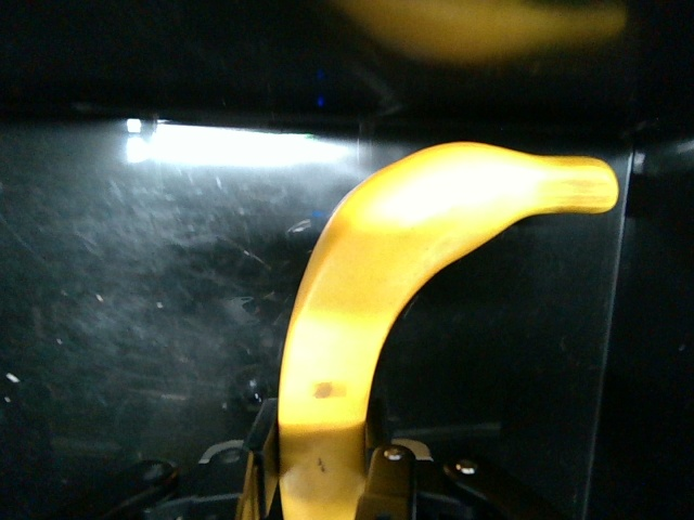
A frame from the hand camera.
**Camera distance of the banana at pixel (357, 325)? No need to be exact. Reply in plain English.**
The banana at pixel (357, 325) is at a depth of 13 centimeters.

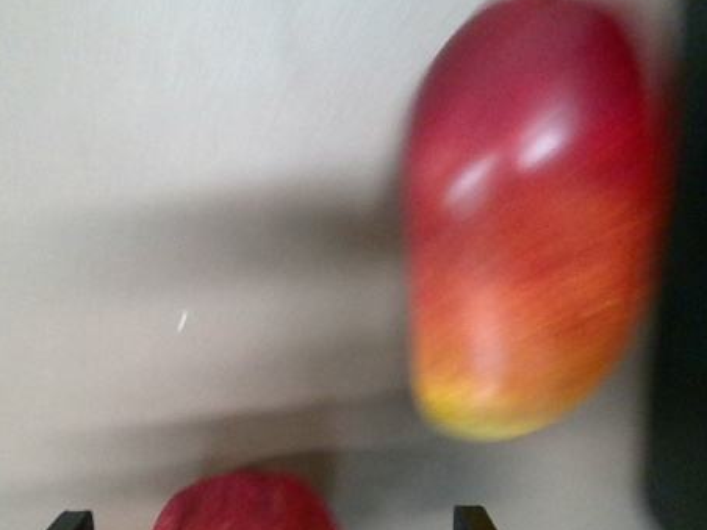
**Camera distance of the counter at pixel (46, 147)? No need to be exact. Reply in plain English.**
The counter at pixel (46, 147) is at a depth of 18 centimeters.

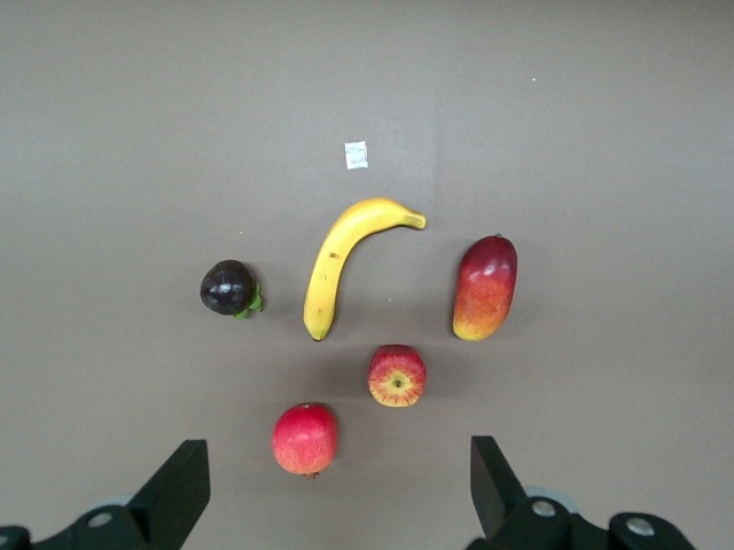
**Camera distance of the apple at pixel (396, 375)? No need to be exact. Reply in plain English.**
The apple at pixel (396, 375) is at a depth of 49 centimeters.

